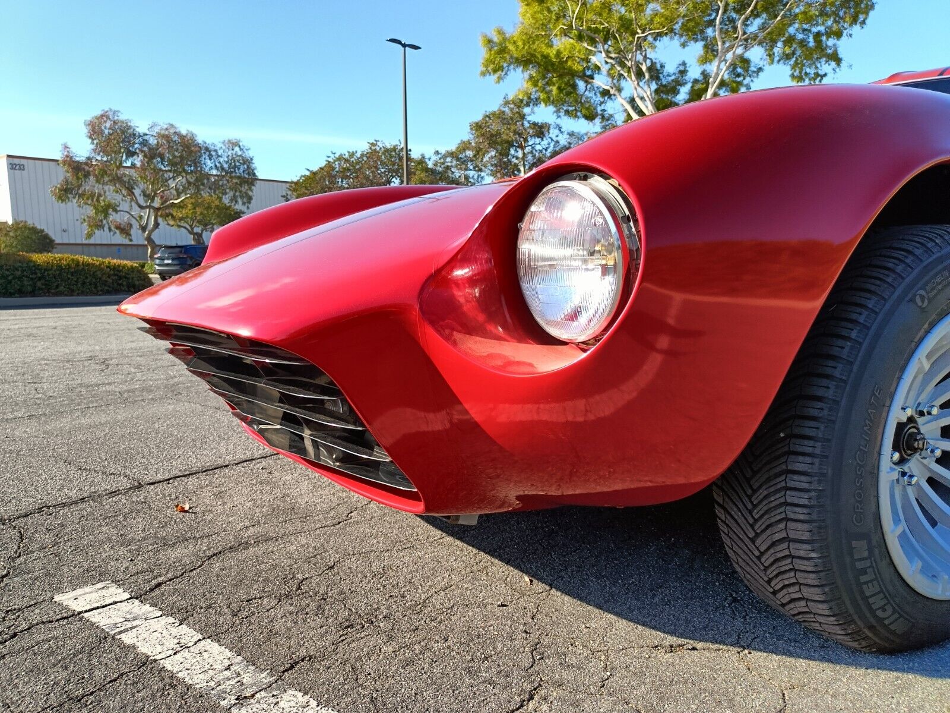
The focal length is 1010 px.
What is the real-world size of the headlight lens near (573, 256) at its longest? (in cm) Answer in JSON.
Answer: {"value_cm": 18}
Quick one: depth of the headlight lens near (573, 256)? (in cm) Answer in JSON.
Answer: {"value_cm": 116}
